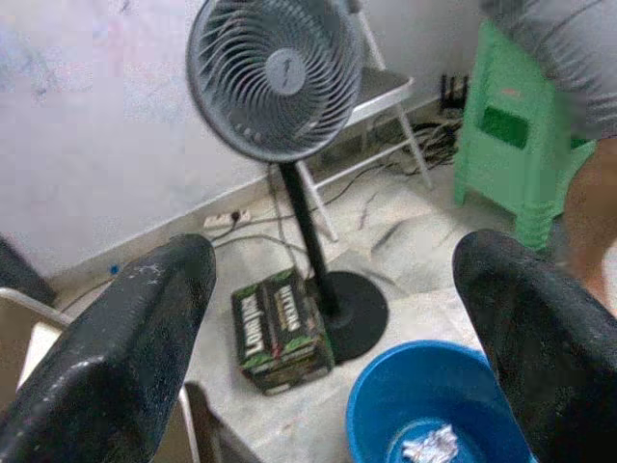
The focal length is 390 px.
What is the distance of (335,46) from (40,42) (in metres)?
0.909

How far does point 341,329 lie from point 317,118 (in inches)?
22.75

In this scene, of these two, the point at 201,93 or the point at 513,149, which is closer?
the point at 201,93

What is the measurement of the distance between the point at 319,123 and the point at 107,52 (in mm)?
851

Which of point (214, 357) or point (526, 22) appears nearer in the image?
point (526, 22)

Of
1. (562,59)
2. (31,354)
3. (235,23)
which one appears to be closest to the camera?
(31,354)

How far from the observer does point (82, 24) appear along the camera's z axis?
3.466ft

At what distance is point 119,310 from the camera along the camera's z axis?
0.063 m

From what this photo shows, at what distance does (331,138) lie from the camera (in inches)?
24.22

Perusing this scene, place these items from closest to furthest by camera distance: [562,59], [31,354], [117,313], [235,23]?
[117,313] < [31,354] < [235,23] < [562,59]

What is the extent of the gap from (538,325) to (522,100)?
3.420ft

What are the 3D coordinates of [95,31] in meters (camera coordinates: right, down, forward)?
(-0.595, -0.556, 1.076)

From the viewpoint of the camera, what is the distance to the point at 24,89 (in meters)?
1.064

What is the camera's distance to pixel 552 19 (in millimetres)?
702

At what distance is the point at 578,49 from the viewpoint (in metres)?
0.670

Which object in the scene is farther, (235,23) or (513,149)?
(513,149)

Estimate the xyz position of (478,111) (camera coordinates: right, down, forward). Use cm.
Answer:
(45.5, -33.1, 106.8)

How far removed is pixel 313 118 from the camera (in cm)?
60.4

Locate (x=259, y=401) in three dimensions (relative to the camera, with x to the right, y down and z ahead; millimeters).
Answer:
(-123, 398, 927)

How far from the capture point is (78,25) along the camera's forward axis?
105.4 cm

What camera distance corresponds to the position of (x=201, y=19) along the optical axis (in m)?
0.497

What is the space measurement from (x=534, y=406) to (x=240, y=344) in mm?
874

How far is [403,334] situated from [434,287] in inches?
6.55
